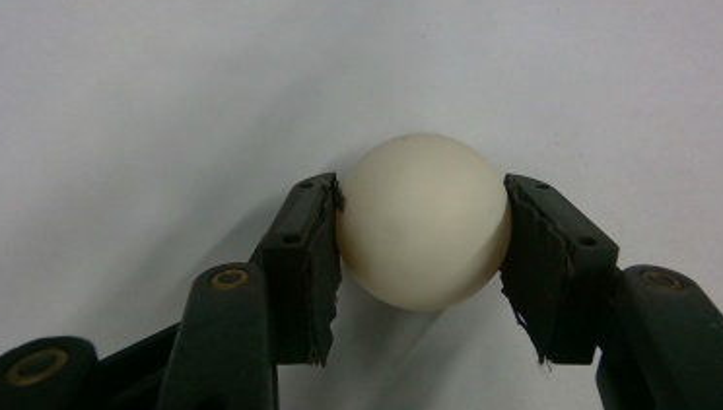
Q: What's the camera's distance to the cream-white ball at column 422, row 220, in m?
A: 0.071m
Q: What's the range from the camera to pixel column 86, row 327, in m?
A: 0.112m
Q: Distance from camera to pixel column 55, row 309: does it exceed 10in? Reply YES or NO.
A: NO
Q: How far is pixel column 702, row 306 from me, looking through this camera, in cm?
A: 5.8cm
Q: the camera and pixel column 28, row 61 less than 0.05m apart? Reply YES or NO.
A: NO
